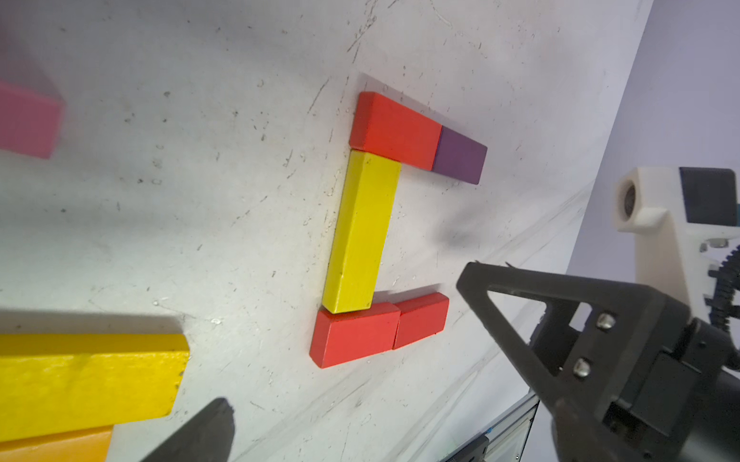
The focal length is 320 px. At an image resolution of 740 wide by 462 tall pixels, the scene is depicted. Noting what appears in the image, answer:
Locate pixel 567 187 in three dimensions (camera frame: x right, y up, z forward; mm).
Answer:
(267, 55, 415)

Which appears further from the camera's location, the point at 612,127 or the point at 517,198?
the point at 612,127

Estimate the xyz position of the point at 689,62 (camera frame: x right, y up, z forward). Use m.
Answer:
(0.471, 0.234, 0.437)

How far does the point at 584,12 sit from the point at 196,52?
37.1cm

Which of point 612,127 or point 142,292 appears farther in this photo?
point 612,127

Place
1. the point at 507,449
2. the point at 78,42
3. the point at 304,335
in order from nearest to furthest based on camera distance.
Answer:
the point at 78,42 → the point at 304,335 → the point at 507,449

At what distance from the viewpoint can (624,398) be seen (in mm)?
118

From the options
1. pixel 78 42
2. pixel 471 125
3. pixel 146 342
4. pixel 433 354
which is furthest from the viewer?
pixel 433 354

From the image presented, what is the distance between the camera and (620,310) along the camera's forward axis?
0.12m

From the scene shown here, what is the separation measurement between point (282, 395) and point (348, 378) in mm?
51

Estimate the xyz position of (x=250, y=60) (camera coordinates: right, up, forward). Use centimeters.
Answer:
(-5.1, 6.8, 14.3)

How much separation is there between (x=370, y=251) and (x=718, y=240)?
18.3 cm

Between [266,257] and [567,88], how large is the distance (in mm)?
354

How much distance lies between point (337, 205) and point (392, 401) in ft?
0.60

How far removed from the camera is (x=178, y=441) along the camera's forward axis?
7.9 centimetres

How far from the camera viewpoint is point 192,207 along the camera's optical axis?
0.14 m

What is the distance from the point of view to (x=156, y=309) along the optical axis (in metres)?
0.15

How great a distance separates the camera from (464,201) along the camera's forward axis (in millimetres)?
270

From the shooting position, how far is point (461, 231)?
28.0 cm

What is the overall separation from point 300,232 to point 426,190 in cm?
10.2

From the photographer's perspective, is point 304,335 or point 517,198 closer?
point 304,335

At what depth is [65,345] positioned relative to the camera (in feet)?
0.40

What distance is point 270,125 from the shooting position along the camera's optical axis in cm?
15.5
